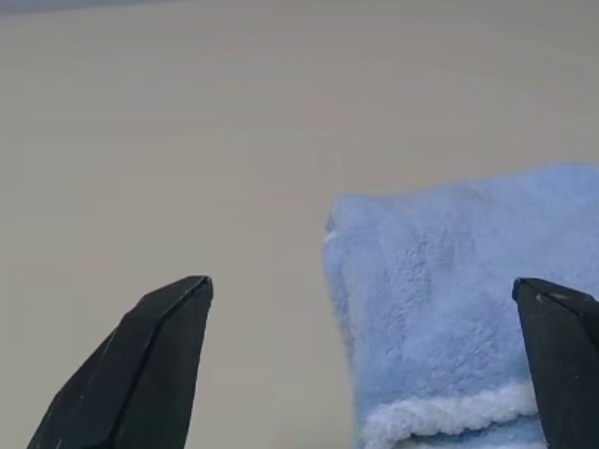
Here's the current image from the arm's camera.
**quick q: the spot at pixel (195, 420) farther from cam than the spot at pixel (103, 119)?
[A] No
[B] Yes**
[A] No

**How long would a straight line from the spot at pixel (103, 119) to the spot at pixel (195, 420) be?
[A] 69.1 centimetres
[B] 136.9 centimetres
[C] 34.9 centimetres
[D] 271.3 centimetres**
[C] 34.9 centimetres

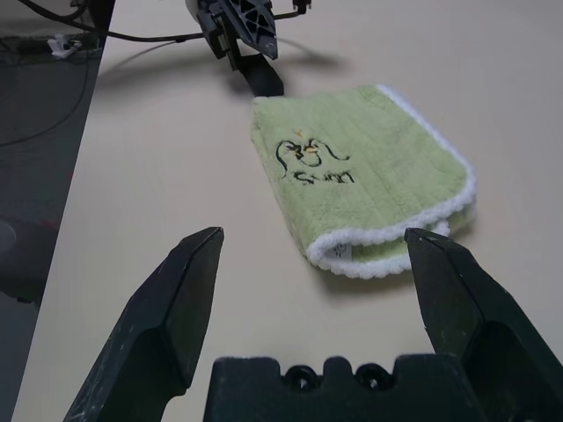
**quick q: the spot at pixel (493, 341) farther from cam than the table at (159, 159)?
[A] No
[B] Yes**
[A] No

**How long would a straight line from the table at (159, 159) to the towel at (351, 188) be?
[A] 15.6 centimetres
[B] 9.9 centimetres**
[A] 15.6 centimetres

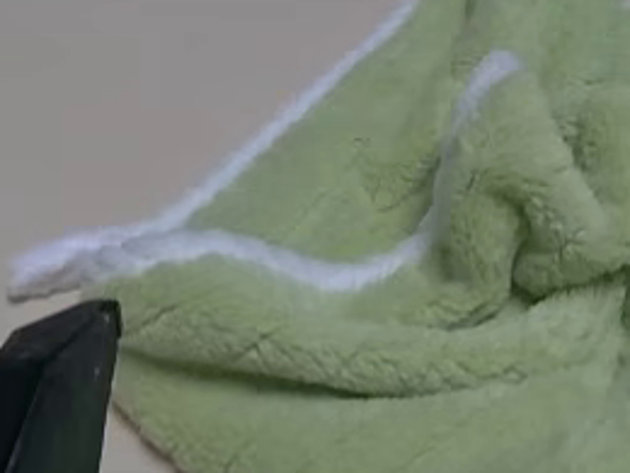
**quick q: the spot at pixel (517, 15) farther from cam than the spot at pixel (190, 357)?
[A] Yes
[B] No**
[A] Yes

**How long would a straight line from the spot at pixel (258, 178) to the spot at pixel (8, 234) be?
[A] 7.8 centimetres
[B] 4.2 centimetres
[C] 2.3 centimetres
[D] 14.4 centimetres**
[A] 7.8 centimetres

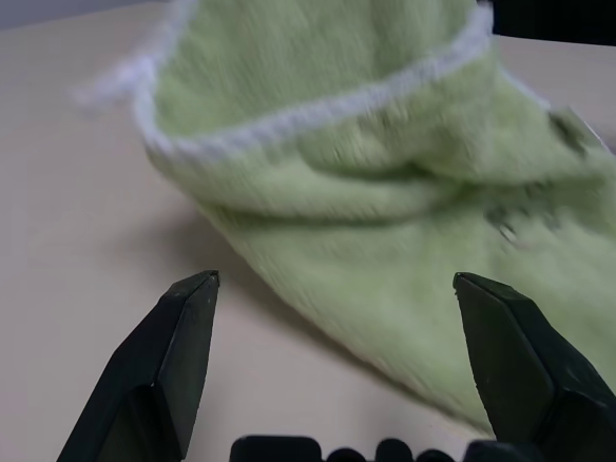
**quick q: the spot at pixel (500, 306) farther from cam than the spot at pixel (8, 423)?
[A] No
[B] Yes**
[A] No

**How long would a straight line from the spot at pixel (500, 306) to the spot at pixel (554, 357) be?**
1.7 centimetres

